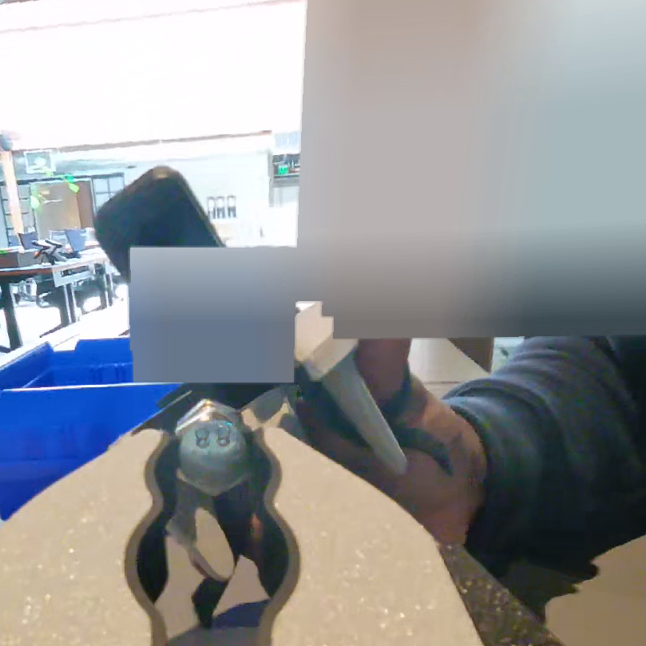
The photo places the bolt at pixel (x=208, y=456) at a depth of 0.129 meters.
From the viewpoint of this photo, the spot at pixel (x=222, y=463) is 0.129 meters away.
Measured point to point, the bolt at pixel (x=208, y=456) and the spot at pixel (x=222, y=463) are 0.003 meters apart.
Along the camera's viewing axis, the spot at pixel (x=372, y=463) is 0.251 meters out.
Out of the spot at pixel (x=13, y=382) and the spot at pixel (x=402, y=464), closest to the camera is the spot at pixel (x=402, y=464).
